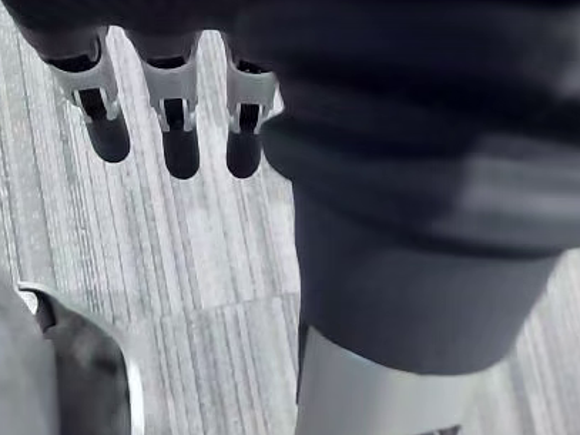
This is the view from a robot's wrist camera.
Between pixel <439, 99> and pixel <304, 350>, the lens is nearest to pixel <439, 99>.
Of the two, pixel <241, 126> and pixel <375, 301>, the one nearest the camera is pixel <375, 301>.
Measured from the camera, pixel <533, 190> is 6.0 centimetres away.
The distance between the lens and pixel <359, 161> is 6.3 centimetres.
The estimated distance from pixel <439, 99> to pixel <356, 291> is 3.1 centimetres.
The camera's distance to pixel <356, 291> comes out to 7.0 centimetres.
